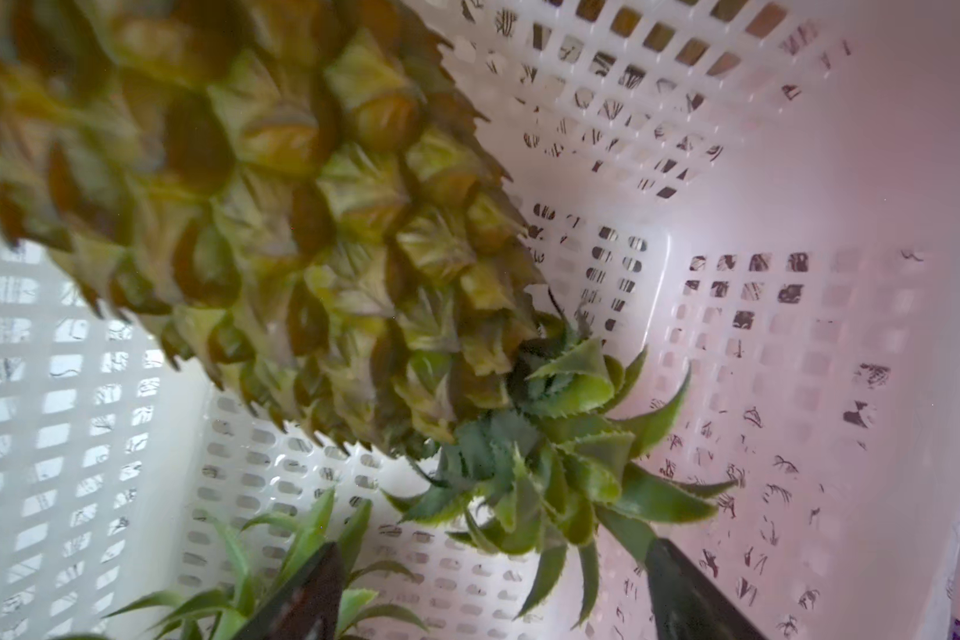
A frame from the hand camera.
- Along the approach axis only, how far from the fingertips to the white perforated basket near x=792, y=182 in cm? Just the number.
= 7.7
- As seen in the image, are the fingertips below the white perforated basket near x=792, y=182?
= yes
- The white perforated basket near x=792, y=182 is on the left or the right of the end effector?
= right
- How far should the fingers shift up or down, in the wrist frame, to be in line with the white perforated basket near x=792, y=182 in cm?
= 7.4 up
